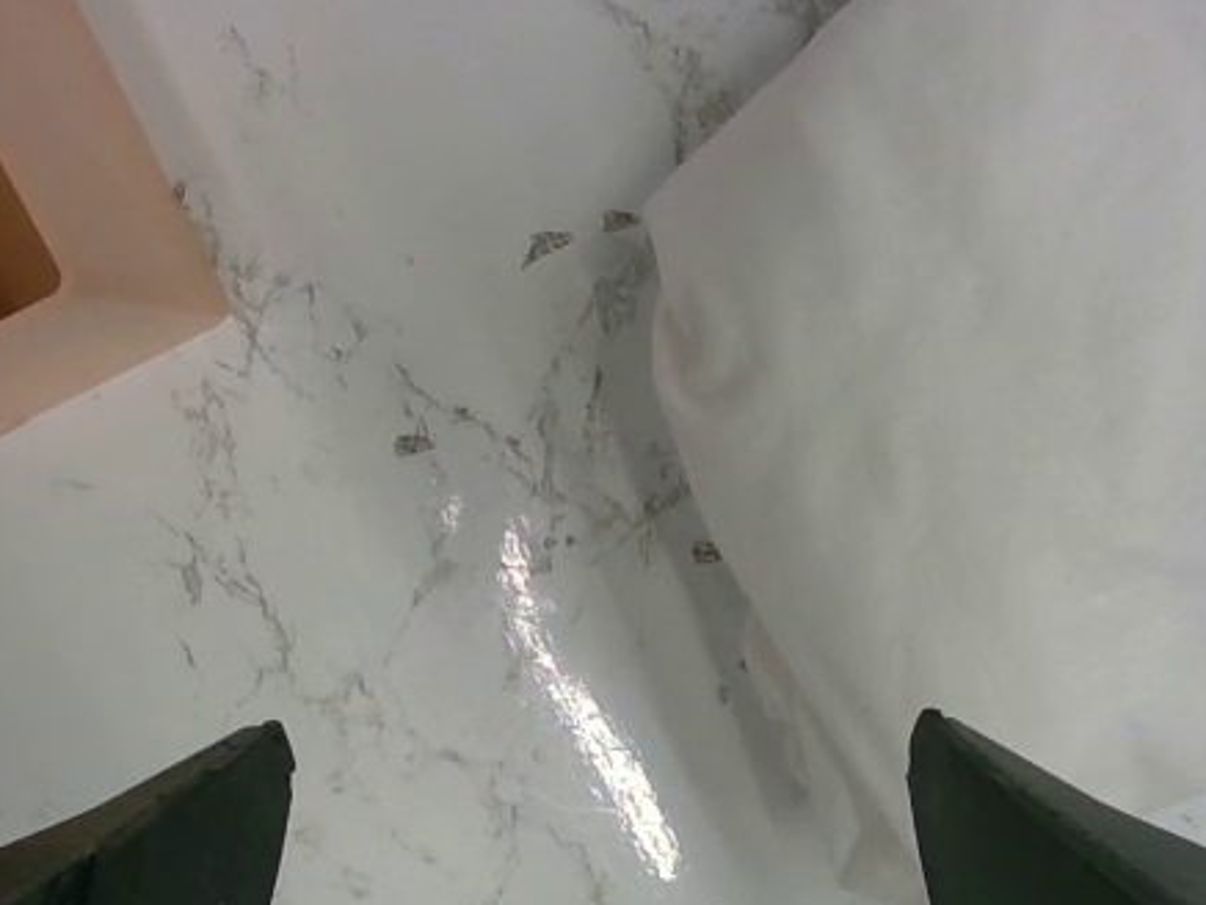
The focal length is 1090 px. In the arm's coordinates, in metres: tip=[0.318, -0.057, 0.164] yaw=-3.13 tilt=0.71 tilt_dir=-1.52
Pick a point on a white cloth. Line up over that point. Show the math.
White cloth: pixel (1066, 329)
Going straight down, the gripper lands at: (617, 584)
Error right in the picture ≈ 0.098 m
Error up in the picture ≈ 0.064 m
Picture right, in the arm's axes = (cos(yaw), sin(yaw)) = (cos(-3.13), sin(-3.13)) = (-1.000, -0.012)
Picture up, in the arm's axes = (-sin(yaw), cos(yaw)) = (0.012, -1.000)
Move = error right × picture right + error up × picture up = 0.098 × (-1.000, -0.012) + 0.064 × (0.012, -1.000) = (-0.097, -0.065) m
Goal = tip + move = (0.318, -0.057) + (-0.097, -0.065) = (0.221, -0.122) m
Distance to move = √((-0.097)² + (-0.065)²) = 0.117 m
Already lined up (within 0.02 m)? 0.117 ≥ 0.02, so no
